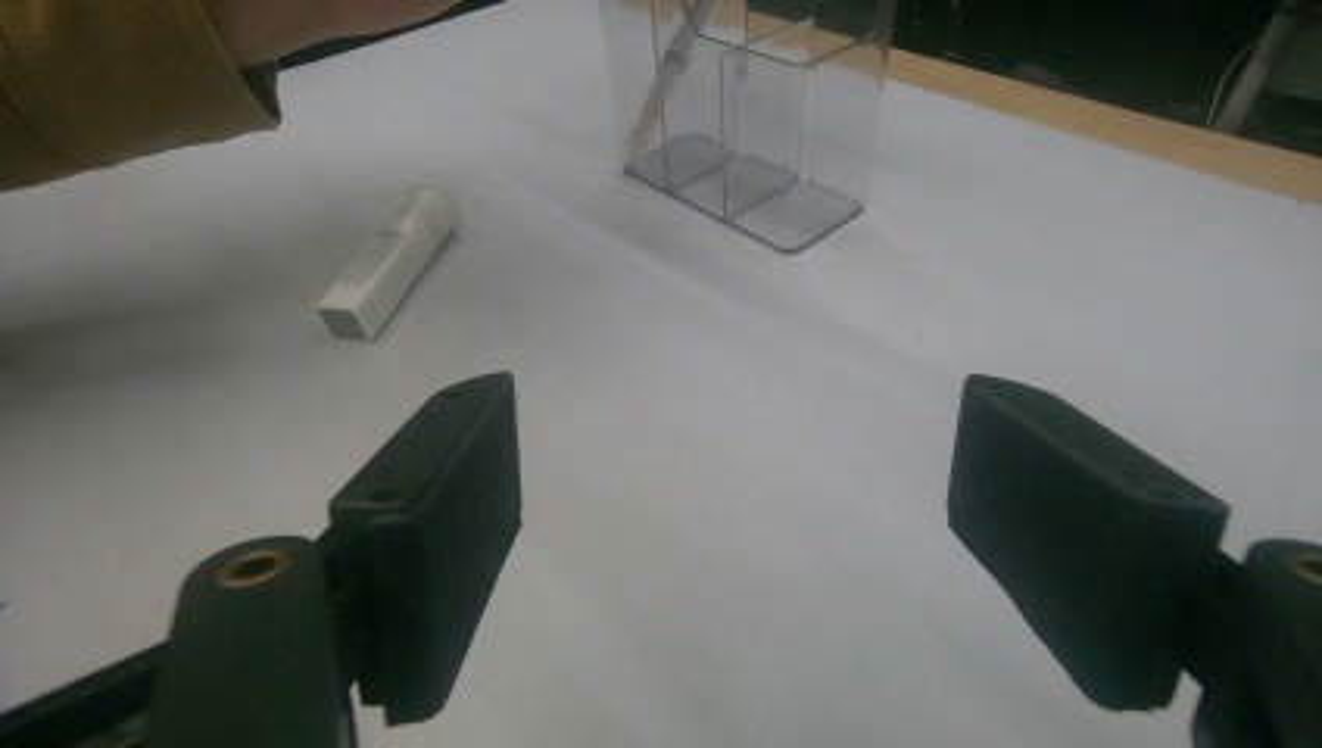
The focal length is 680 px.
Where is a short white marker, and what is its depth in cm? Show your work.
Pixel: (388, 263)
Edges: (367, 247), (414, 283)
Apparent span = √((414 - 367)² + (283 - 247)²) = 59 px
Physical span ≈ 2.5 cm
Depth = focal length × physical span / apparent span = 680 × 2.5 / 59 = 28.8 cm
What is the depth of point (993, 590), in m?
0.191
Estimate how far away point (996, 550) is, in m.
0.089
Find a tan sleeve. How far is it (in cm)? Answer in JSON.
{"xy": [123, 79], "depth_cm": 23.3}
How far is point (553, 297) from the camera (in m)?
0.302
